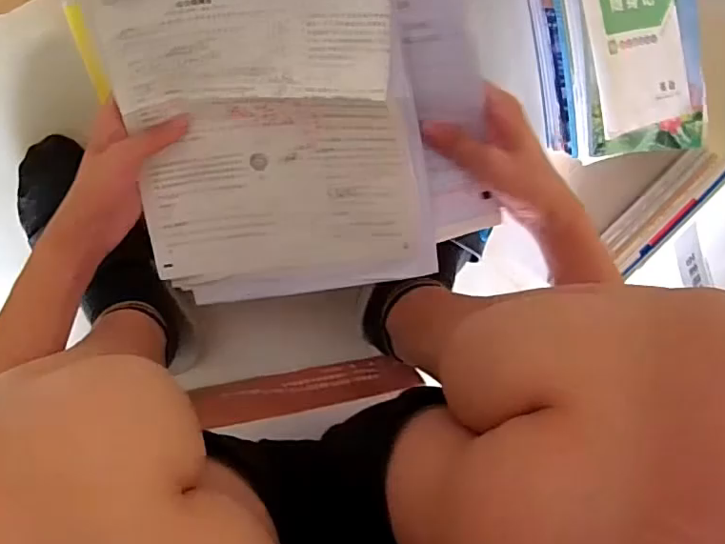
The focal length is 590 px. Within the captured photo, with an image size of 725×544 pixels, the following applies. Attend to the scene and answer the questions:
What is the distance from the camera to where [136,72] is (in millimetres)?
399

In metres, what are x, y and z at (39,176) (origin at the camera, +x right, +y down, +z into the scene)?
(-0.297, -0.095, 0.482)

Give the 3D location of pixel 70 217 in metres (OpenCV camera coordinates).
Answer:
(-0.212, -0.044, 0.390)

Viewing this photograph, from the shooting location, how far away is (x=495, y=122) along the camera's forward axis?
17.12 inches

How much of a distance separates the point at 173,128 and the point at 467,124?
0.22 metres

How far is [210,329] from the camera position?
59.7cm

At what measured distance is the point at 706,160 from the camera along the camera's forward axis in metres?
0.67

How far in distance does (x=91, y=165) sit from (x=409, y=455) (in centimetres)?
30.2

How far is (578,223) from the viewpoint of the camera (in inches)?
17.02

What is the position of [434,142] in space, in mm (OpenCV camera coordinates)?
(58, -101, 449)

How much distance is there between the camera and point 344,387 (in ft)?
2.01

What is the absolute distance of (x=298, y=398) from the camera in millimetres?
595

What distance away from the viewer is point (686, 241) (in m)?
0.67

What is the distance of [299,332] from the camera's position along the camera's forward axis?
0.63m
